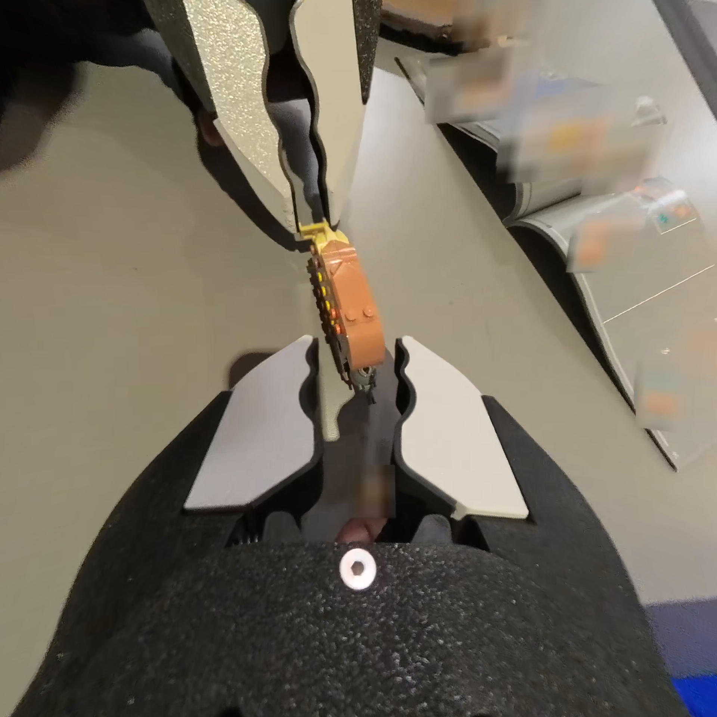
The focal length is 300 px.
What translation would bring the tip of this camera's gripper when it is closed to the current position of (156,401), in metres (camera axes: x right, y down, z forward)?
(-0.103, 0.030, 0.009)

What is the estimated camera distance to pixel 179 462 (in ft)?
0.23

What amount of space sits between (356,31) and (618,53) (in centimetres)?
33.9

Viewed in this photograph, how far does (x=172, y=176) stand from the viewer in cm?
19.1

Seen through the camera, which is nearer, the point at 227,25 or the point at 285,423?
the point at 285,423

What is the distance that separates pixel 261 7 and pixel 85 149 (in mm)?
140

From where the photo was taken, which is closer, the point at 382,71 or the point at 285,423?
the point at 285,423

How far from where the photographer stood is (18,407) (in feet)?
0.47

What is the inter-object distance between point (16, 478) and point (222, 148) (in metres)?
0.22

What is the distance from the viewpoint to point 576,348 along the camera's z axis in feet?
0.64

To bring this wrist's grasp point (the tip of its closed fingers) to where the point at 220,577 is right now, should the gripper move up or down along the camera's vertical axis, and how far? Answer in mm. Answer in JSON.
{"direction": "down", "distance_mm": 43}

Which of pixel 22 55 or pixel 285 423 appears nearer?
pixel 285 423

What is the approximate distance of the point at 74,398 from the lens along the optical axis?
149 millimetres

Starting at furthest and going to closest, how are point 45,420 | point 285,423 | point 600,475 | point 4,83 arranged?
point 4,83
point 600,475
point 45,420
point 285,423

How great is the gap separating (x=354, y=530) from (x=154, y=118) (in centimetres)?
28.5

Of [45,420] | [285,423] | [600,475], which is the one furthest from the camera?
[600,475]

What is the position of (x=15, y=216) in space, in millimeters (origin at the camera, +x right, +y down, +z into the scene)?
(-194, -81, 170)

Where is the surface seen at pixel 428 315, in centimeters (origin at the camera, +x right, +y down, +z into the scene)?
(4.4, -2.7, 18.8)

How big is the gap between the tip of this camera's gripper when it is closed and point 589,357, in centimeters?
15.8

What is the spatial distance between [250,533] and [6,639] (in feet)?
0.50

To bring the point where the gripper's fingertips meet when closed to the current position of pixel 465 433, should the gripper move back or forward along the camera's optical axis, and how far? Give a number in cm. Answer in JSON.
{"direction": "back", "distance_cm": 6.3}

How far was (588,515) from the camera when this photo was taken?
2.47 inches

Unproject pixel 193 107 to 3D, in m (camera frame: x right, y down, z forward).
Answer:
(-0.114, -0.173, 0.208)

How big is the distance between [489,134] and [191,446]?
24.6cm

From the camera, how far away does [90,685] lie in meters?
0.04

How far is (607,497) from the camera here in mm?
170

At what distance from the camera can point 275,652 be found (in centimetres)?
4.1
